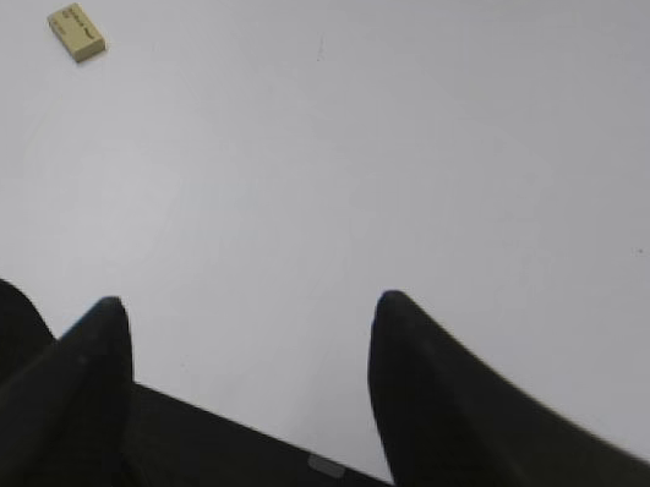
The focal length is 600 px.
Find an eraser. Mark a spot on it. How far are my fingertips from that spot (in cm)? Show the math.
Where the fingertips would meet: at (254, 341), depth ≈ 12.1 cm
Eraser: at (71, 23), depth ≈ 36.6 cm
Ahead = object depth - fingertip depth = 36.6 - 12.1 = 24.5 cm
Right of the fingertips ≈ -11.3 cm
Down from the fingertips ≈ -14.2 cm
Total distance = √(ahead² + right² + down²) = √(24.5² + (-11.3)² + (-14.2)²) = 30.5 cm
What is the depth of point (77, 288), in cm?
32.1
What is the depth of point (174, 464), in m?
0.957
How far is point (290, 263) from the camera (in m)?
0.335
